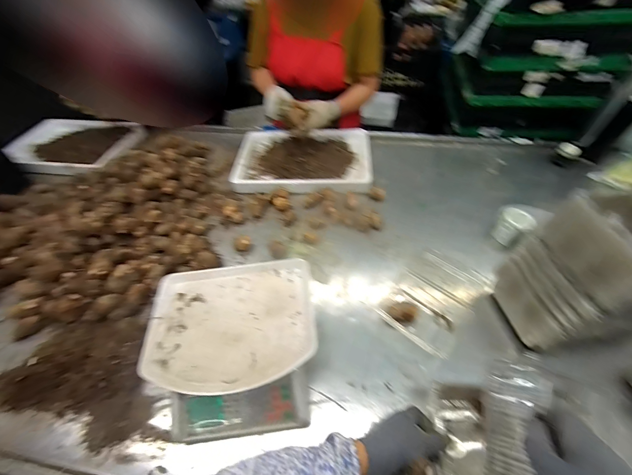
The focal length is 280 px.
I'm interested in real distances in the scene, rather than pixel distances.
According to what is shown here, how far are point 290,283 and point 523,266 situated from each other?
46.2cm

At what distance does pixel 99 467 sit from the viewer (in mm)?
499

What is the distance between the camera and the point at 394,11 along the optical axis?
2084 millimetres

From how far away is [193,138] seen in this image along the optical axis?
114.4 cm

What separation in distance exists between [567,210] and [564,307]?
0.549 feet

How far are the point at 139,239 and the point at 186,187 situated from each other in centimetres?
21.9

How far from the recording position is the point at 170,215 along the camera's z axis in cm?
82.8

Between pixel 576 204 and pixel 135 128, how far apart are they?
4.915ft

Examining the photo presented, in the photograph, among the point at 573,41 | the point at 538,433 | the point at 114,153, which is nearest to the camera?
the point at 538,433

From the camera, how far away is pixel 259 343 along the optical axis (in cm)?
49.7

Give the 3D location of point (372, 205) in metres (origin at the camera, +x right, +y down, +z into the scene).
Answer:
(0.173, -0.098, 0.850)

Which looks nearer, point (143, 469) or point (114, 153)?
point (143, 469)

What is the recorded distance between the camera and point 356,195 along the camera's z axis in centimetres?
86.3

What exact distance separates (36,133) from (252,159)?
110.6 centimetres

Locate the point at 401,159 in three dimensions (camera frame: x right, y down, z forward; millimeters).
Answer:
(352, -322, 1151)

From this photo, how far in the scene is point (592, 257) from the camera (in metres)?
0.431

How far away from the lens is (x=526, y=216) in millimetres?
707

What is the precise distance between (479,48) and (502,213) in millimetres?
621

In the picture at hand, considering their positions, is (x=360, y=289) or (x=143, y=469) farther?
(x=360, y=289)

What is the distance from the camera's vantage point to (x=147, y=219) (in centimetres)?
78.8

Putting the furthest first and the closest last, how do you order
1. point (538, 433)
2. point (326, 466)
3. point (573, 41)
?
point (573, 41), point (326, 466), point (538, 433)

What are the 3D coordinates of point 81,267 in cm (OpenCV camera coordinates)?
(-61.7, 8.0, 73.5)

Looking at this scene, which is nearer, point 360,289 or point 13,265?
point 360,289
